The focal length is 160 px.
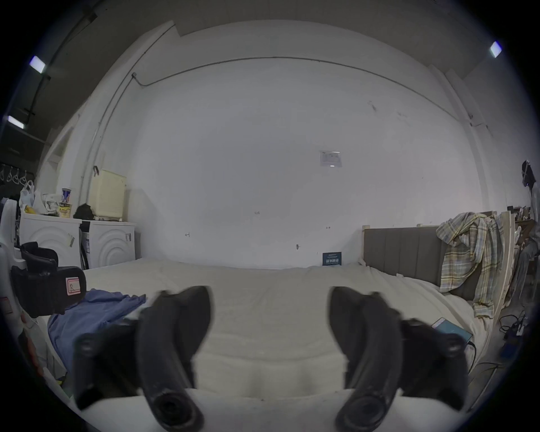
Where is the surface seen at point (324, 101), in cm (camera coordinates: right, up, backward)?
(60.9, 126.9, -140.7)

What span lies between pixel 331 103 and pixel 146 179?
2.220 m

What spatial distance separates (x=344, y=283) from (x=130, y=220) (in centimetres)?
210.8

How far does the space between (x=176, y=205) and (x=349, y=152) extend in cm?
174.4

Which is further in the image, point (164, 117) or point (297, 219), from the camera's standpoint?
point (164, 117)

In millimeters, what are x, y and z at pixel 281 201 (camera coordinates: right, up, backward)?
(96, 127, -1333)

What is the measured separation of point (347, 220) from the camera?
130.7cm

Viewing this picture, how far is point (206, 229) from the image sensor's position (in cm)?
132.7

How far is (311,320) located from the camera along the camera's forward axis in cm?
46.6

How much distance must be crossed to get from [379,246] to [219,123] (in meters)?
1.801

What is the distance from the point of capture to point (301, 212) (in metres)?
1.323

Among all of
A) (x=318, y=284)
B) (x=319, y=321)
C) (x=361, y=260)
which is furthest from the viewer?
(x=361, y=260)

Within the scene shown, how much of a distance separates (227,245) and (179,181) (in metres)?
0.791

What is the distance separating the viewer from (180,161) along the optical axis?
4.561 ft

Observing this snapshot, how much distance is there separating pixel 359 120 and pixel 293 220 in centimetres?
135.8

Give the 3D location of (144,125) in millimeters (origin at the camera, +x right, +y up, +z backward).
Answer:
(-1651, 1200, -1456)

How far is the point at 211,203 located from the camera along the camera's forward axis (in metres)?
1.346

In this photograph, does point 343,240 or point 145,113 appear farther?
point 145,113

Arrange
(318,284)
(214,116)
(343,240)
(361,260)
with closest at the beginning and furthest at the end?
(318,284) < (361,260) < (343,240) < (214,116)

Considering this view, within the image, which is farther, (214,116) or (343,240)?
(214,116)

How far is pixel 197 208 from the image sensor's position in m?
1.346

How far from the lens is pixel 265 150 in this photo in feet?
4.508

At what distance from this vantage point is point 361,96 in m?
1.407
